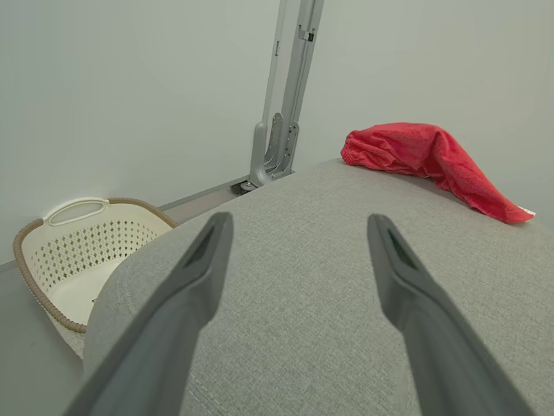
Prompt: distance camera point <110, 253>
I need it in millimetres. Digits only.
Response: 726

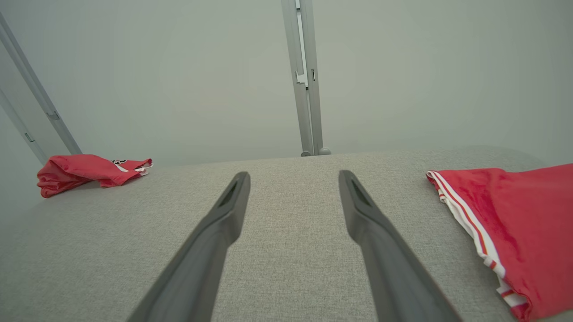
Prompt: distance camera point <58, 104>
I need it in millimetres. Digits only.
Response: 831

